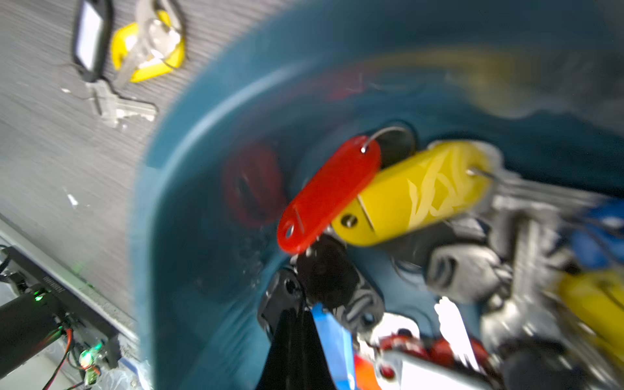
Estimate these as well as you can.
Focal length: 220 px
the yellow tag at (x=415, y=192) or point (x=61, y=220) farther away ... point (x=61, y=220)
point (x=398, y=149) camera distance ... 7.7cm
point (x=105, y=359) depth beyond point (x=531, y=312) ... 18.5cm
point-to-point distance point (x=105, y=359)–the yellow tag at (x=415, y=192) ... 37.8cm
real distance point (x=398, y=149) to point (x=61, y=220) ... 32.7cm
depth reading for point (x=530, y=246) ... 7.0cm
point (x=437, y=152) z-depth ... 6.5cm
